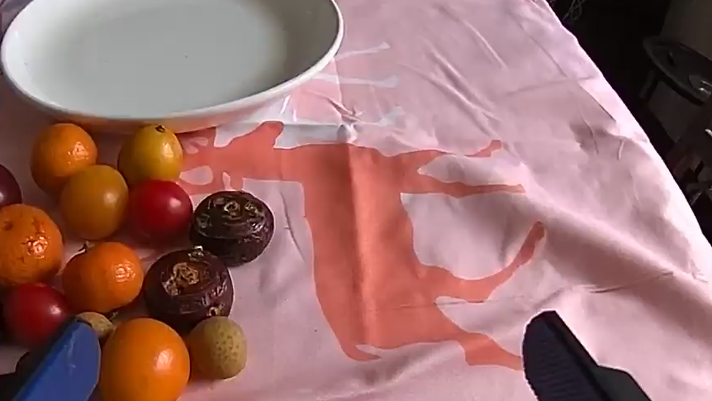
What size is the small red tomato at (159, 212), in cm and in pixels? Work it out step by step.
True size ~ 3.1 cm
Opposite edges: (159, 179), (159, 241)
Apparent size = 241 - 179 = 62 px
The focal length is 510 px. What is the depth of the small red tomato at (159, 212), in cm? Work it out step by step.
Distance = focal length * true size / apparent size = 510 * 3.1 / 62 = 25.5 cm
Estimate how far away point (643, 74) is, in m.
1.389
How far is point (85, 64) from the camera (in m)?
0.347
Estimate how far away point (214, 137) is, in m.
0.307
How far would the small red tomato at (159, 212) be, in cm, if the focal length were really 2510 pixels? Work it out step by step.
Distance = focal length * true size / apparent size = 2510 * 3.1 / 62 = 125.5 cm
